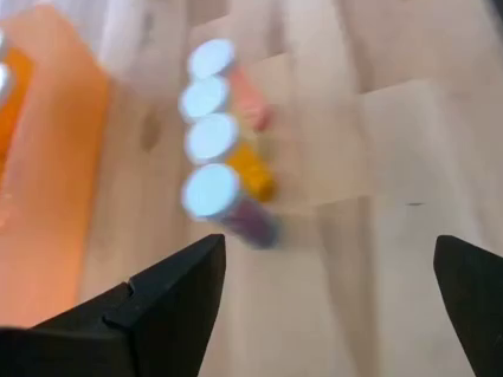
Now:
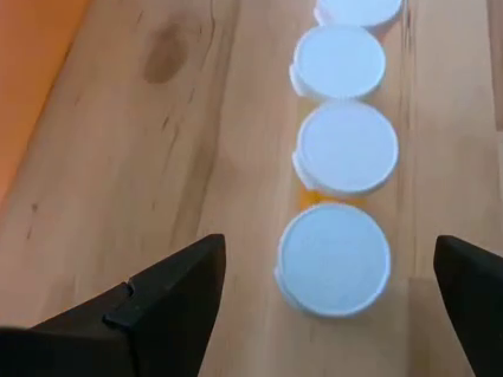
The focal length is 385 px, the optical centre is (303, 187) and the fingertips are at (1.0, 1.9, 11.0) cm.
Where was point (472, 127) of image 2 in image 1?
[341, 98]
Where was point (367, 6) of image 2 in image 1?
[213, 63]
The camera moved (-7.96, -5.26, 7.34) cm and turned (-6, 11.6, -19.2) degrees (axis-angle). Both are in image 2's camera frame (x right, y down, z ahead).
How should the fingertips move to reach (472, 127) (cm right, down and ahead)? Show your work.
Match in image 1: (341, 98)
Lens distortion: small
Without the rotation = (341, 98) rotated by (6, -11.6, 19.2) degrees = (299, 61)
Shift in x = 299 - 472 = -173 px
Pixels from centre = 299 - 303 = -4 px
Depth = (focal length * move right - pixels from centre * move ahead) / shift = (385 * (-7.96) - (-4) * 7.34) / (-173) = (-3064.6 - (-29.36)) / (-173) = -3035.24 / (-173) = 17.5 cm
Right of the camera = (x - centre x) * depth / focal length = (472 - 303) * 17.5 / 385 = 7.7 cm
Down from the camera = (y - centre y) * depth / focal length = (127 - 187) * 17.5 / 385 = -2.7 cm
From the fingertips = (right, down, depth) - fingertips = (7.7, -2.7, 17.5) - (1.0, 1.9, 11.0) = (6.7, -4.6, 6.5) cm
Between the fingers? no
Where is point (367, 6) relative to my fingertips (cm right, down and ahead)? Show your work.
Match in image 1: (213, 63)
Lens distortion: small
Without the rotation = (213, 63) rotated by (6, -11.6, 19.2) degrees = (180, -31)
Shift in x = 180 - 367 = -187 px
Pixels from centre = 180 - 303 = -123 px
Depth = (focal length * move right - pixels from centre * move ahead) / shift = (385 * (-7.96) - (-123) * 7.34) / (-187) = (-3064.6 - (-902.82)) / (-187) = -2161.78 / (-187) = 11.6 cm
Right of the camera = (x - centre x) * depth / focal length = (367 - 303) * 11.6 / 385 = 1.9 cm
Down from the camera = (y - centre y) * depth / focal length = (6 - 187) * 11.6 / 385 = -5.5 cm
From the fingertips = (right, down, depth) - fingertips = (1.9, -5.5, 11.6) - (1.0, 1.9, 11.0) = (0.9, -7.4, 0.6) cm
Between the fingers? no
